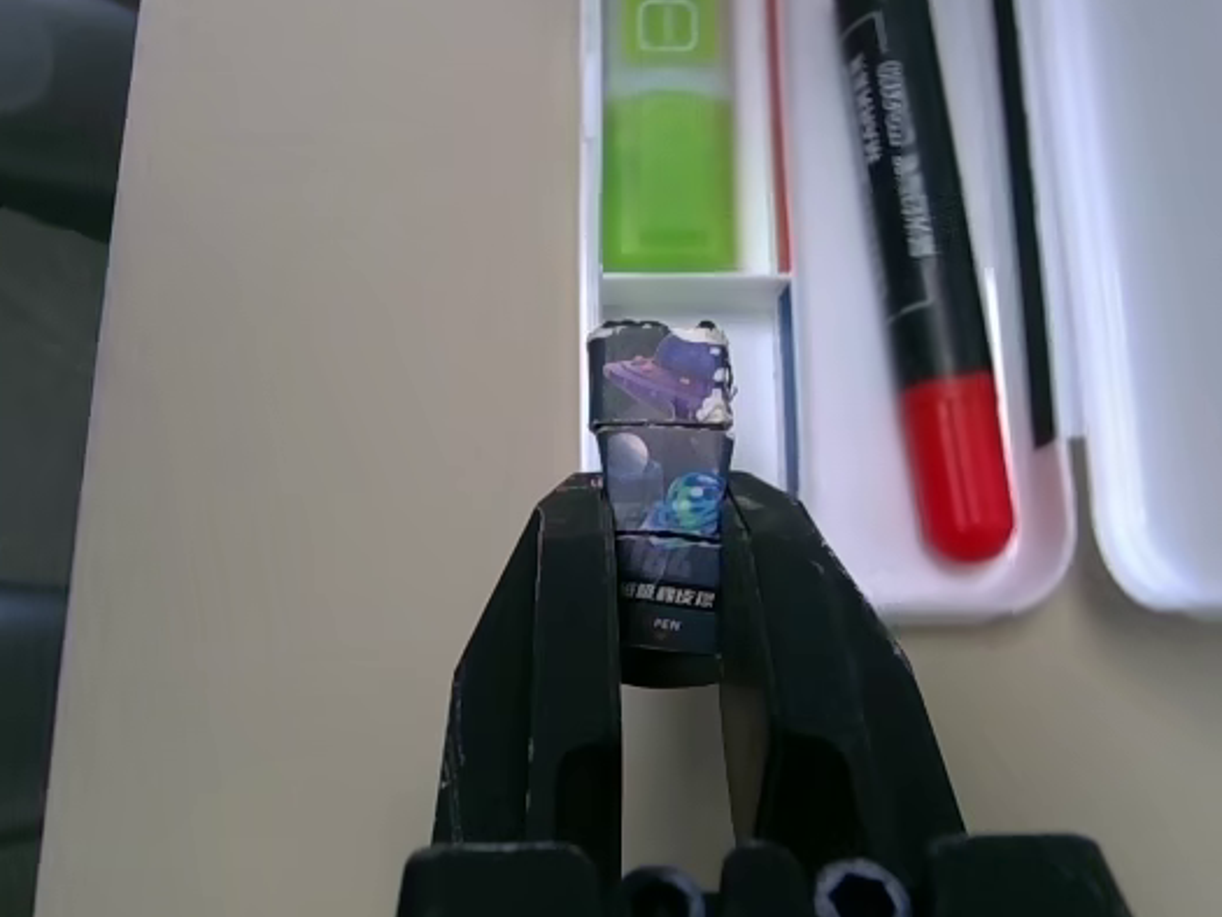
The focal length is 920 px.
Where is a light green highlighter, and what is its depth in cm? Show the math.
Pixel: (666, 80)
Opposite edges: (606, 83), (729, 83)
Size in pixels = 729 - 606 = 123 px
Actual size ≈ 2.5 cm
Distance from the camera = focal length · actual size / size in pixels = 920 · 2.5 / 123 = 18.7 cm
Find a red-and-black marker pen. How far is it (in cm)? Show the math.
Pixel: (936, 320)
Opposite edges: (880, 255), (970, 240)
Size in pixels = √((970 - 880)² + (255 - 240)²) = 91 px
Actual size ≈ 1.6 cm
Distance from the camera = focal length · actual size / size in pixels = 920 · 1.6 / 91 = 16.2 cm
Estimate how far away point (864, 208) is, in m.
0.180
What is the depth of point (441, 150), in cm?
18.8
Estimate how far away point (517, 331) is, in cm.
18.0
